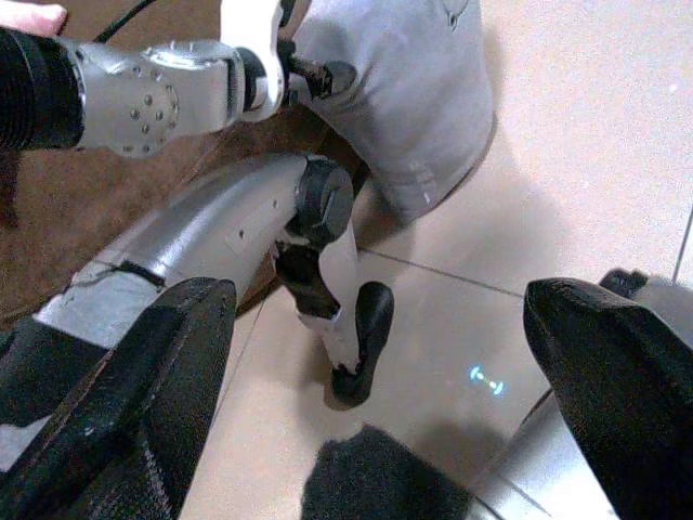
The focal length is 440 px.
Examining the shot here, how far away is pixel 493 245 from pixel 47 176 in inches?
22.34

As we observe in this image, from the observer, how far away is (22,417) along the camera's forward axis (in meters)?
0.21

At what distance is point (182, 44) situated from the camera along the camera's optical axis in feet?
0.91

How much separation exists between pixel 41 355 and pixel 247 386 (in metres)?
0.53

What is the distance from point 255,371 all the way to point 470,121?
1.689 ft

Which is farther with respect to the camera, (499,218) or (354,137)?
(499,218)

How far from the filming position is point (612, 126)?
0.64m

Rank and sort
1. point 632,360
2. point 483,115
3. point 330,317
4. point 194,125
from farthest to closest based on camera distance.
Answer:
point 483,115, point 330,317, point 194,125, point 632,360

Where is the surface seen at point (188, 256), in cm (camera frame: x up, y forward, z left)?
(0.2, 29.1, 10.5)

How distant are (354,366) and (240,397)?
22.8 cm

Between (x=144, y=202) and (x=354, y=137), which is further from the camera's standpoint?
(x=354, y=137)

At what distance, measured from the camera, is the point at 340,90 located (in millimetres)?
423

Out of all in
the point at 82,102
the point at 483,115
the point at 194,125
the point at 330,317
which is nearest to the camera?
the point at 82,102

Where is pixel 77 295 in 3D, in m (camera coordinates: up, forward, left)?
(-0.021, 0.250, 0.154)

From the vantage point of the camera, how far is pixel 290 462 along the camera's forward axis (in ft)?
2.21

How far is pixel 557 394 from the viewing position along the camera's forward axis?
9.4cm

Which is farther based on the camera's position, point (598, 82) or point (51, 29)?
point (598, 82)

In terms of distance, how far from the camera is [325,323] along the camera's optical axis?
20.66 inches

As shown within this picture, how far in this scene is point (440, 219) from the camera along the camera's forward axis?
695 mm

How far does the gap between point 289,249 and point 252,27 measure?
210 millimetres

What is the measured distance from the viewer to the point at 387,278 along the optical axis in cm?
70.2

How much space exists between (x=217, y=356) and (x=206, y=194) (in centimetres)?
25.9

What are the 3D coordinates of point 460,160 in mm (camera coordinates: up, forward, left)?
(144, 640, -168)
